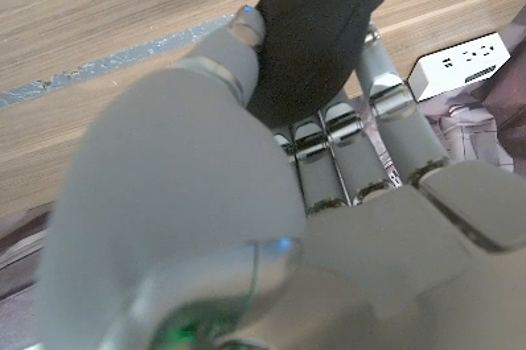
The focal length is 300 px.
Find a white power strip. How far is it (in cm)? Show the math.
Location: (453, 68)
Opposite edges: (452, 48), (464, 87)
Span in the image = √((464 − 452)² + (87 − 48)²) = 41 px
Real span ≈ 6.9 cm
Distance = focal length × real span ÷ span in the image = 300 × 6.9 ÷ 41 = 50.5 cm
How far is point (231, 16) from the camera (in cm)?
28.4
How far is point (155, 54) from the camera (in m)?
0.30
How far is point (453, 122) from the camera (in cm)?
51.9
